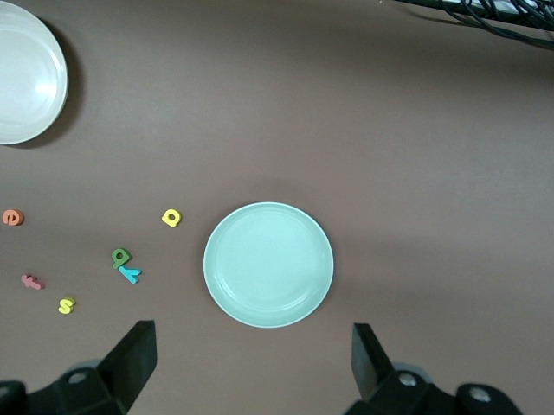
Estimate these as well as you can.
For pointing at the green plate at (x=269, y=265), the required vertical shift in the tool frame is down.
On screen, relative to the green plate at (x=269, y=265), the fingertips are lower.
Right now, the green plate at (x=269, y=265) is 37.2cm from the gripper tips.
